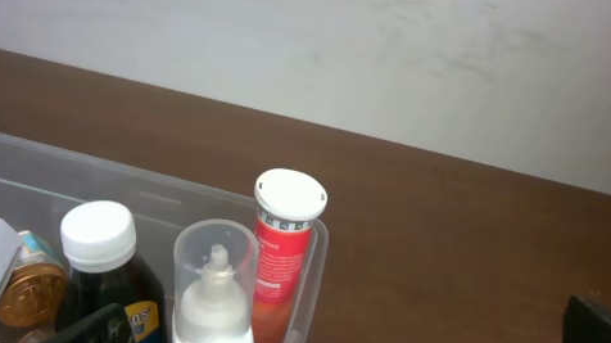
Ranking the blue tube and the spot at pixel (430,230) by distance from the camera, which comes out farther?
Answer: not in view
Let me know the depth of the red tube. Roughly is fine.
Answer: approximately 20 cm
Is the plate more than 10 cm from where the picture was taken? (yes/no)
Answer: no plate in view
